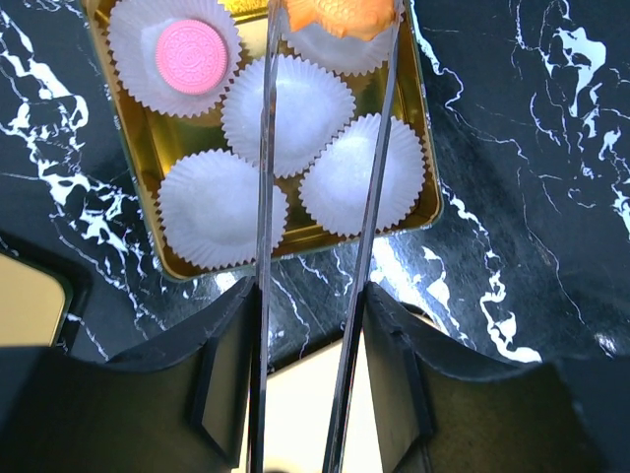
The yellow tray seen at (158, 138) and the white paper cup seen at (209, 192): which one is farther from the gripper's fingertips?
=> The yellow tray.
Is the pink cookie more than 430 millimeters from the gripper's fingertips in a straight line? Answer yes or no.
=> No.
